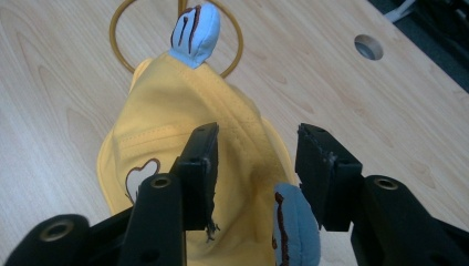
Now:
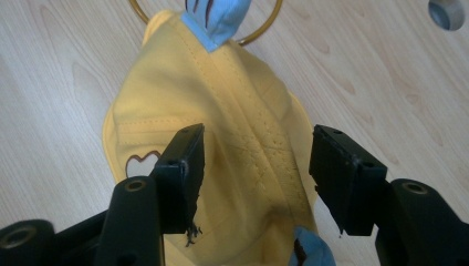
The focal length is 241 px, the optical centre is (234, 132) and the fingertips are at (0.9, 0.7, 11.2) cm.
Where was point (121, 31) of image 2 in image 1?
[110, 80]
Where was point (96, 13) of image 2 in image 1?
[88, 68]
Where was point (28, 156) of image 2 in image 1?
[21, 196]
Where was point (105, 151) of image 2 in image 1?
[99, 181]
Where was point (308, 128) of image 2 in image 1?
[280, 143]
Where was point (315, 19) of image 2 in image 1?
[271, 59]
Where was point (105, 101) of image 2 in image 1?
[97, 138]
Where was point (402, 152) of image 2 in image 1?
[361, 155]
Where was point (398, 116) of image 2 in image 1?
[352, 127]
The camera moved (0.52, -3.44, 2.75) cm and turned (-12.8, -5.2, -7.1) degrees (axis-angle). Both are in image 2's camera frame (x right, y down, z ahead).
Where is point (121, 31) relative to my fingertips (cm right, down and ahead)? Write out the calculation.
Match in image 1: (110, 80)
Lens distortion: small
Corrected for the turn = (110, 80) rotated by (12.8, 5.2, 7.1) degrees = (139, 9)
Shift in y = 9 − 31 = -22 px
Pixels from centre = 9 − 132 = -123 px
Depth = (focal length × move down − pixels from centre × move ahead) / shift = (241 × (-3.44) − (-123) × 2.75) / (-22) = (-829.04 − (-338.25)) / (-22) = -490.79 / (-22) = 22.3 cm
Right of the camera = (x − centre x) × depth / focal length = (121 − 234) × 22.3 / 241 = -10.5 cm
Down from the camera = (y − centre y) × depth / focal length = (31 − 132) × 22.3 / 241 = -9.3 cm
Offset = (right, down, depth) − fingertips = (-10.5, -9.3, 22.3) − (0.9, 0.7, 11.2) = (-11.4, -10.0, 11.1) cm
Between the fingers? no
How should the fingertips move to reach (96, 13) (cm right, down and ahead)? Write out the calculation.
Match in image 1: (88, 68)
Lens distortion: small
Corrected for the turn = (88, 68) rotated by (12.8, 5.2, 7.1) degrees = (117, -7)
Shift in x = 117 − 96 = 21 px
Pixels from centre = 117 − 234 = -117 px
Depth = (focal length × move right − pixels from centre × move ahead) / shift = (241 × 0.52 − (-117) × 2.75) / 21 = (125.32 − (-321.75)) / 21 = 447.07 / 21 = 21.3 cm
Right of the camera = (x − centre x) × depth / focal length = (96 − 234) × 21.3 / 241 = -12.2 cm
Down from the camera = (y − centre y) × depth / focal length = (13 − 132) × 21.3 / 241 = -10.5 cm
Offset = (right, down, depth) − fingertips = (-12.2, -10.5, 21.3) − (0.9, 0.7, 11.2) = (-13.1, -11.2, 10.1) cm
Between the fingers? no
